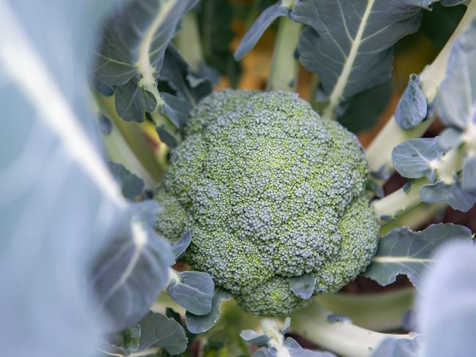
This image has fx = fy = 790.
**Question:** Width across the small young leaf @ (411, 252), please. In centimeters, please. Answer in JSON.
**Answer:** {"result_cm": 4.0}

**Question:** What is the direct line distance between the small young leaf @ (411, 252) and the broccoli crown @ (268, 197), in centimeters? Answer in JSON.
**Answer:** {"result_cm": 10.3}

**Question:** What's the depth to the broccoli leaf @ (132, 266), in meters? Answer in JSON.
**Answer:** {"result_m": 0.418}

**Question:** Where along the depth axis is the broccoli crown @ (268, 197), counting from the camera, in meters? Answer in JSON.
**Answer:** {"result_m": 0.501}

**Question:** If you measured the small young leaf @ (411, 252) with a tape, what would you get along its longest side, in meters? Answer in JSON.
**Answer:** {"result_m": 0.073}

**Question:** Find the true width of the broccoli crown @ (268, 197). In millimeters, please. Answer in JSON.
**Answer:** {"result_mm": 150}

